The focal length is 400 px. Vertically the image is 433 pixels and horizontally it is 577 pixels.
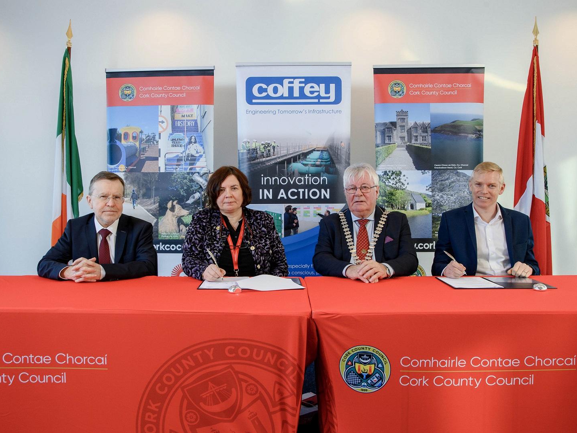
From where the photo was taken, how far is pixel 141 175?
12.5 feet

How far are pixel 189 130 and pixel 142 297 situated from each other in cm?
242

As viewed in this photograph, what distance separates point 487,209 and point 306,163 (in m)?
1.70

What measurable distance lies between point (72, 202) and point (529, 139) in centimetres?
442

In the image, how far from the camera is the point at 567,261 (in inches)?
165

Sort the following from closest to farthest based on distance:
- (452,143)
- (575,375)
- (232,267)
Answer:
(575,375) < (232,267) < (452,143)

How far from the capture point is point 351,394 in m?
1.43

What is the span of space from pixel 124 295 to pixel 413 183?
285 centimetres

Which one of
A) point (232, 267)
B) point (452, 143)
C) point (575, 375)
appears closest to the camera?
point (575, 375)

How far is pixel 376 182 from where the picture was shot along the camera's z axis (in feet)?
7.79

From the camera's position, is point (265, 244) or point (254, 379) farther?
point (265, 244)

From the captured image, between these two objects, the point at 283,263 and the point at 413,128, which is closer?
the point at 283,263

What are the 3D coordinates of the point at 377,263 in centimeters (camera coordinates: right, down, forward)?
(46, 24, 204)

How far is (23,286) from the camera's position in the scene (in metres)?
1.88

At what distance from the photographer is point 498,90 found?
13.6 feet

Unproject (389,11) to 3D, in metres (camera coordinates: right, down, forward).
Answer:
(1.05, -2.12, 4.09)

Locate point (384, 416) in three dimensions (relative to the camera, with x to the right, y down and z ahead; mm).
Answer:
(346, 719, 1425)

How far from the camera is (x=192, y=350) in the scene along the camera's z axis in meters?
1.44

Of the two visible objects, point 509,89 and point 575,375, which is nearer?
point 575,375

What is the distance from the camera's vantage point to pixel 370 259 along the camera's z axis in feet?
7.71

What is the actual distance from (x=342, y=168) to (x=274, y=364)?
253 cm

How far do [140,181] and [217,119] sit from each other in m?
1.05

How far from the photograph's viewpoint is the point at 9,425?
1.48 metres
